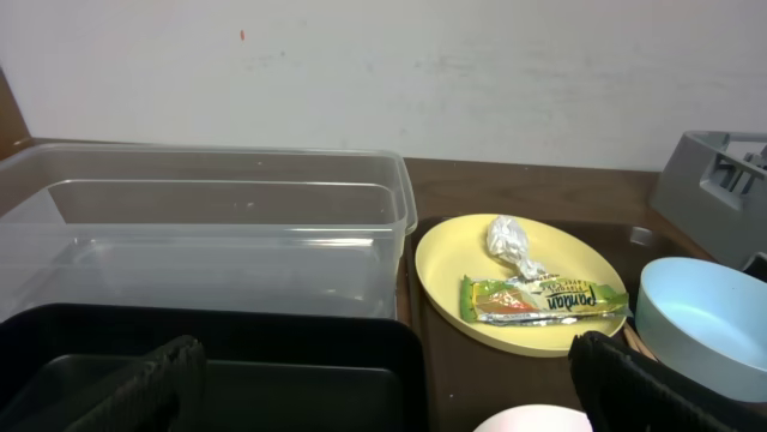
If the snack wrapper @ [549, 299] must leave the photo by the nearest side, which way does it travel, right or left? right
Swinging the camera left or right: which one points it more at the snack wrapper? right
